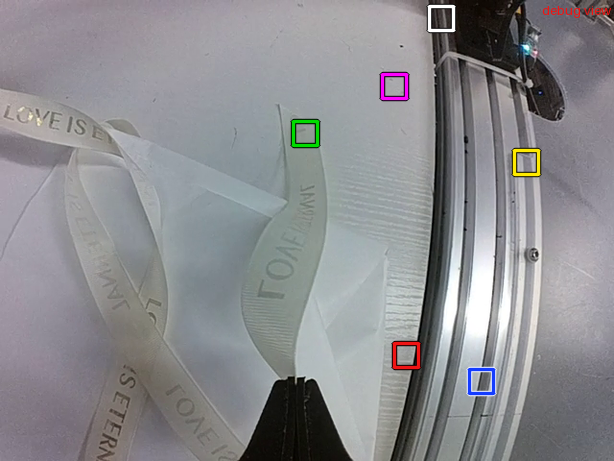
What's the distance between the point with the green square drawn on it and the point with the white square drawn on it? ~20.5 centimetres
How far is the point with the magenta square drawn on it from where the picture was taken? ~24.5 centimetres
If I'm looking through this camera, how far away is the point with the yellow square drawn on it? ~22.4 centimetres
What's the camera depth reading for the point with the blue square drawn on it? ~18.5 centimetres
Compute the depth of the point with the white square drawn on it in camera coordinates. ~26.5 centimetres
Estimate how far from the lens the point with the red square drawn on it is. ~19.8 centimetres
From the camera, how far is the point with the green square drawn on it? ~22.7 centimetres
